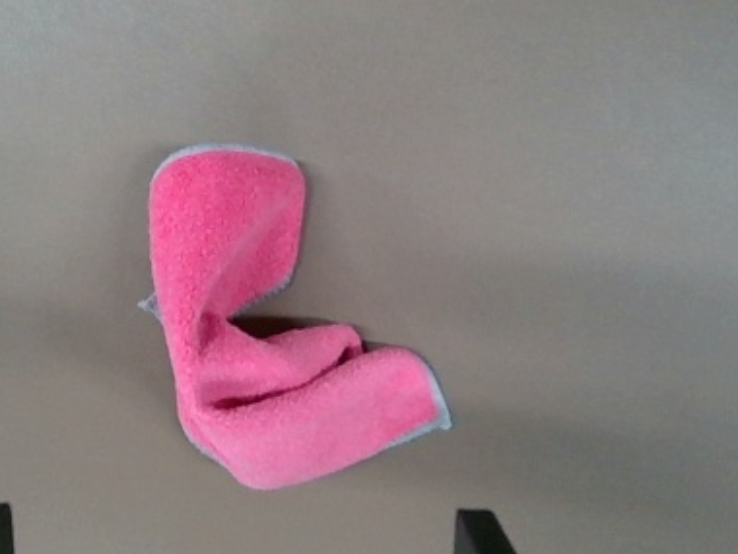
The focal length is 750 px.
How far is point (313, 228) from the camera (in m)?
0.377
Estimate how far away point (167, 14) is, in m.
0.362
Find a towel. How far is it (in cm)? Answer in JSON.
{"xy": [288, 409], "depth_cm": 31.3}
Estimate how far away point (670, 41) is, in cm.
35.2
